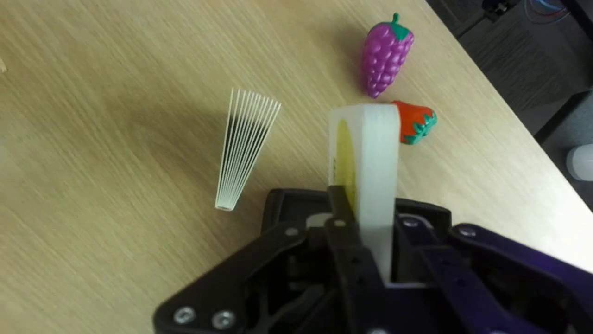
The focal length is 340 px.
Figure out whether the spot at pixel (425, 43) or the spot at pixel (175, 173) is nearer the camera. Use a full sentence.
Of the spot at pixel (175, 173) and the spot at pixel (425, 43), nearest the camera position is the spot at pixel (175, 173).
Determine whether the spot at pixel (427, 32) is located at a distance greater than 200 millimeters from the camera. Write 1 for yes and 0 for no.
1
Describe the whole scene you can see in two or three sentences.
I'm looking down at a light wood-grain tabletop, with my black gripper at the bottom of the view around a white and yellow object. A purple toy that looks like a bunch of grapes, a red toy with a green top and a pale fan-shaped item lie on the table. Past the table's edge at the upper right is a darker area with some wires.
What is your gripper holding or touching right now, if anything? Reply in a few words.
A white and yellow block-like object.
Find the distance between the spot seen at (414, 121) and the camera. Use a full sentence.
In this image, the depth of the spot seen at (414, 121) is roughly 344 millimeters.
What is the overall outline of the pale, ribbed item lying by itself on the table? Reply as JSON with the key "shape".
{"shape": "narrow fan"}
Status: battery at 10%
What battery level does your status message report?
My battery is at 10%.
